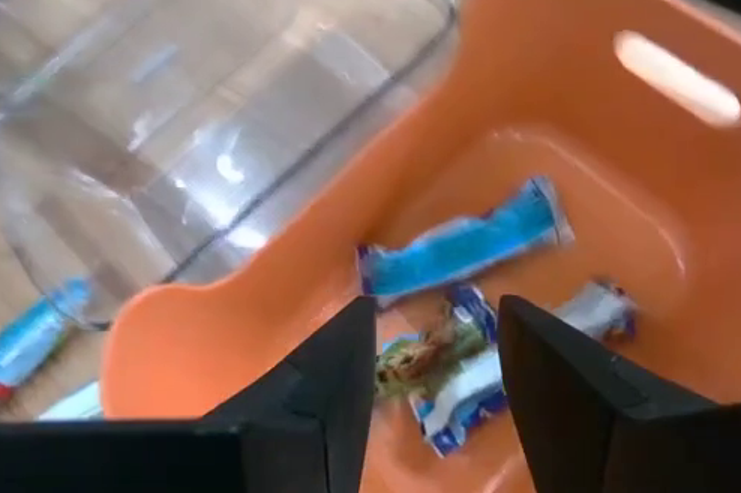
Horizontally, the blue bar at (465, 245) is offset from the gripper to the right.
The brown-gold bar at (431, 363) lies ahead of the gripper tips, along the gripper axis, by 0.131 metres.
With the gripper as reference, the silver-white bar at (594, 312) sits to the right.
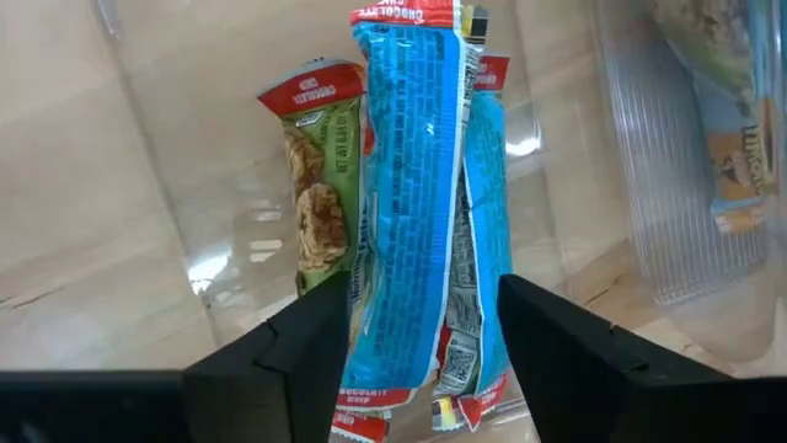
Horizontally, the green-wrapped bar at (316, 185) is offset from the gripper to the left.
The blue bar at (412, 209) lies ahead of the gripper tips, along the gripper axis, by 0.012 metres.
